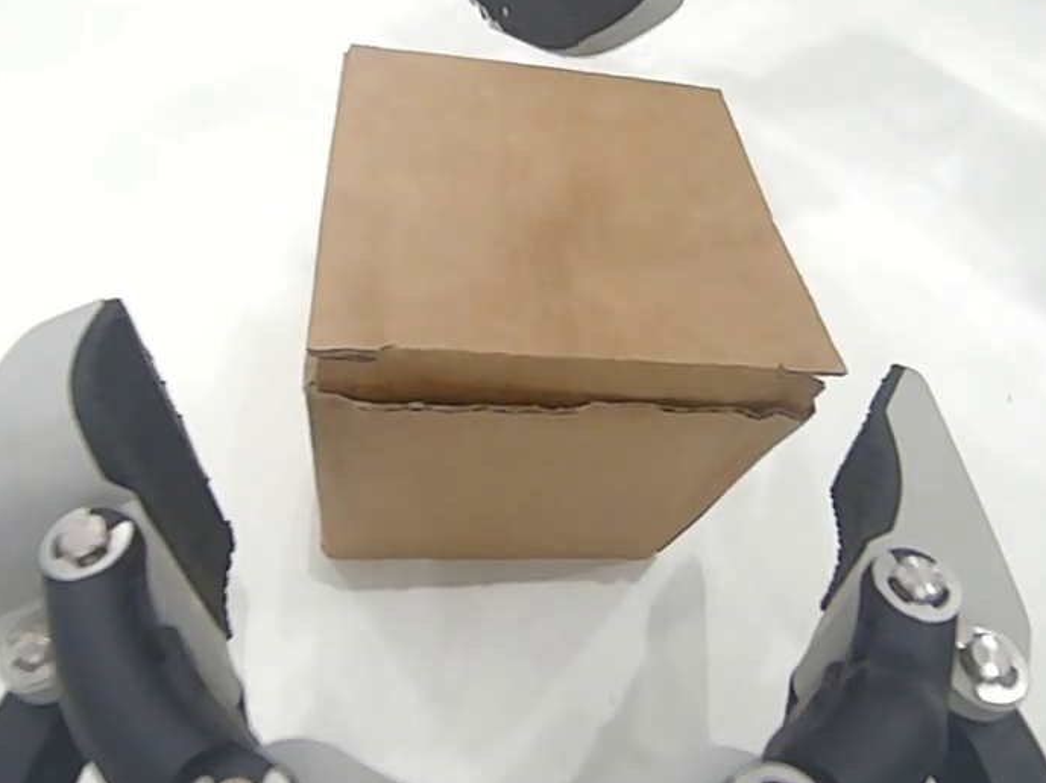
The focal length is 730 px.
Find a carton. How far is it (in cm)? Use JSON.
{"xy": [545, 284], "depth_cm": 11.2}
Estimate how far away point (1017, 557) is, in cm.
20.5
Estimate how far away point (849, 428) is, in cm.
22.0
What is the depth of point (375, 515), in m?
0.149
